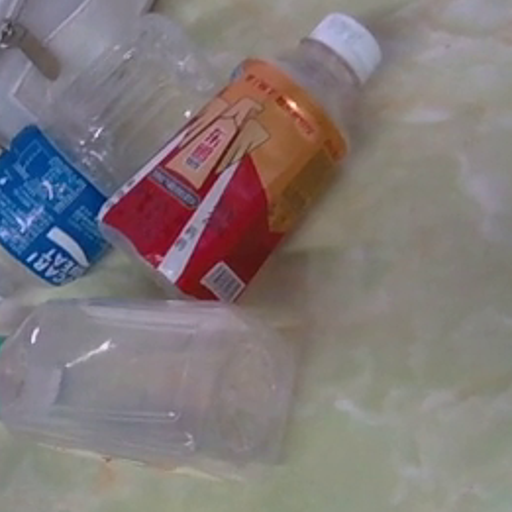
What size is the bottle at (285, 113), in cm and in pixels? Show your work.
Physical size ≈ 13.1 cm
Endpoints: (153, 272), (359, 25)
Apparent size = sqrt((359 - 153)^2 + (272 - 25)^2) = 322 px
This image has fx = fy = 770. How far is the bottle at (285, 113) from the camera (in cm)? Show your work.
Distance from the camera = focal length * physical size / apparent size = 770 * 13.1 / 322 = 31.3 cm
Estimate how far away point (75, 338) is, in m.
0.287
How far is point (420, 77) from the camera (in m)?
0.336
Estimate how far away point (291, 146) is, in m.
0.293
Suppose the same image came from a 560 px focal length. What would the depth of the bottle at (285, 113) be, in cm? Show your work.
Distance from the camera = focal length * physical size / apparent size = 560 * 13.1 / 322 = 22.8 cm
